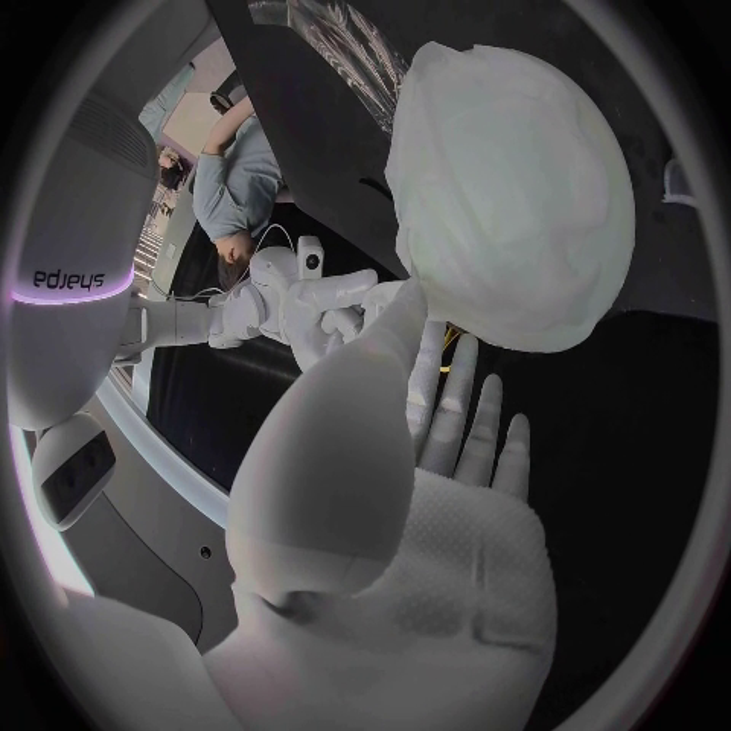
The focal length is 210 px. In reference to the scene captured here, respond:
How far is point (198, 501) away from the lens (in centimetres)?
99.4

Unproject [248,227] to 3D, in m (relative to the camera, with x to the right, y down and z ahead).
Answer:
(-0.498, -0.465, 0.708)

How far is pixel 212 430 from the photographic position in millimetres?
1128

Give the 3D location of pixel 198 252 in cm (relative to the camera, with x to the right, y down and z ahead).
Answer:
(-110.8, -60.1, 100.8)

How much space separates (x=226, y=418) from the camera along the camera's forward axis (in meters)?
1.130

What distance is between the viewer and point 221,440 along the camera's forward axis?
1.139 meters

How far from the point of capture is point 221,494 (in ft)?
3.734

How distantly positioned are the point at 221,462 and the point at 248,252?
112.2 cm

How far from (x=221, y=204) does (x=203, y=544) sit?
1.427 meters

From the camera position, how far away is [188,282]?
3.333 ft

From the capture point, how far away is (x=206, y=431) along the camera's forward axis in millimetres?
1125

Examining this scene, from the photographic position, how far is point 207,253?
101.5 centimetres

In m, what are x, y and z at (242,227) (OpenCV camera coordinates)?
(-0.512, -0.456, 0.685)

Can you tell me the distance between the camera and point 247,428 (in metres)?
1.147

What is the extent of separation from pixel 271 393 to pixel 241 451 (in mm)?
401
